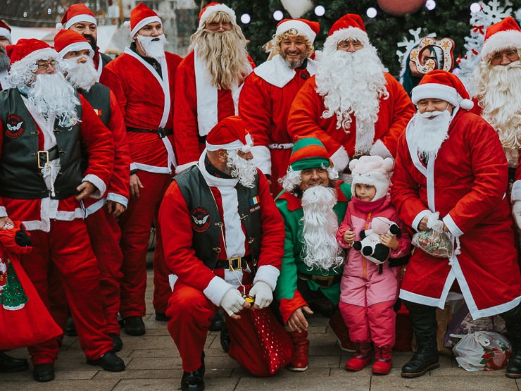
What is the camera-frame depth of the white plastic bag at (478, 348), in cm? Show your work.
Opposite edges: (452, 350), (511, 350)
Physical size parallel to the image plane ≈ 36.7 cm
Apparent size = 511 - 452 = 59 px
Focal length ≈ 850 px
Distance = focal length * physical size / apparent size = 850 * 36.7 / 59 = 528.7 cm
